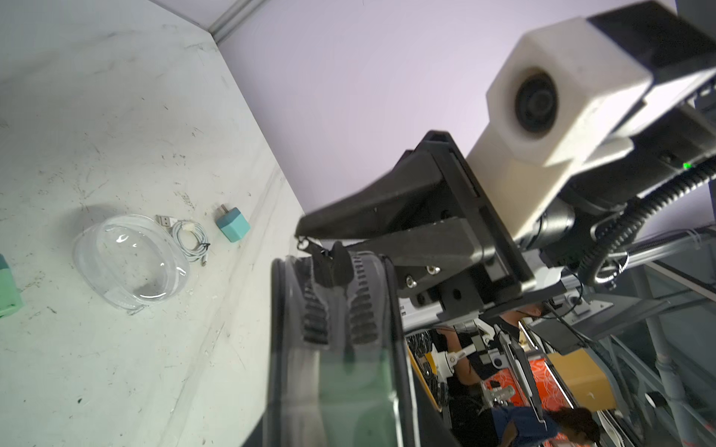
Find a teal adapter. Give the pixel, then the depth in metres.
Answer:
(232, 224), 0.431 metres

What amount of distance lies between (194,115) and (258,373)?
0.46m

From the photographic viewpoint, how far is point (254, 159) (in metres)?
0.62

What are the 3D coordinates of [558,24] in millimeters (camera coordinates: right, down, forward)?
(65, -61, 83)

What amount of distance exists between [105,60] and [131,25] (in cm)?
12.5

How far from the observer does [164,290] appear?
313 millimetres

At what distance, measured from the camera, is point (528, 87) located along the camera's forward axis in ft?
0.30

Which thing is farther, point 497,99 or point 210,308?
point 210,308

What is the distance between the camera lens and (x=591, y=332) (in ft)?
2.00

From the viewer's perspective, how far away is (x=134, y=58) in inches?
16.12

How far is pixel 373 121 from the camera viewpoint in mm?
708

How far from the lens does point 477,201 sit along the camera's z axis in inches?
5.60

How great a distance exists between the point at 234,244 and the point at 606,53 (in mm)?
489

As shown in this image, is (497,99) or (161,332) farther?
(161,332)

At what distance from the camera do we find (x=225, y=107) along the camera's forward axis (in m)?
0.59

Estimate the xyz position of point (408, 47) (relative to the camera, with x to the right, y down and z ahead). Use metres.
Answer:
(0.127, -0.422, 0.642)

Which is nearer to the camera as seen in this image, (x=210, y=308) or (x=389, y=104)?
(x=210, y=308)

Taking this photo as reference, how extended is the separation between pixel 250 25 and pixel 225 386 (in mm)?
801
